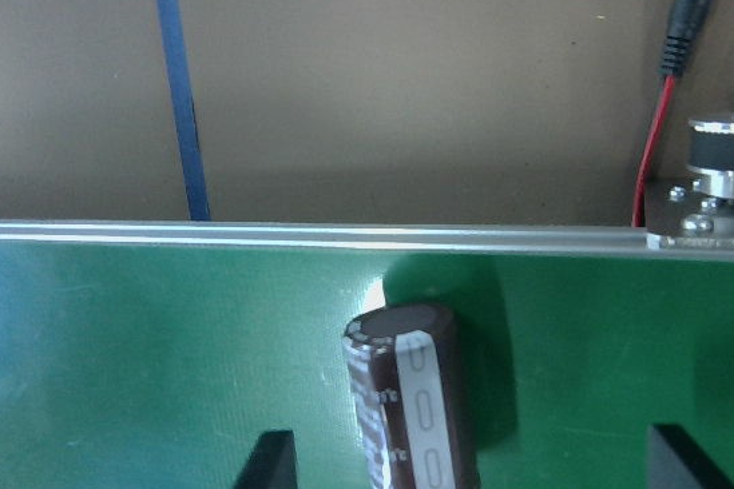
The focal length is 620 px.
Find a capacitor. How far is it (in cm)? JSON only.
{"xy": [401, 356], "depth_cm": 15.5}
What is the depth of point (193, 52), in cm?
25.3
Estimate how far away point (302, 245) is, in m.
0.18
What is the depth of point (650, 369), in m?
0.16
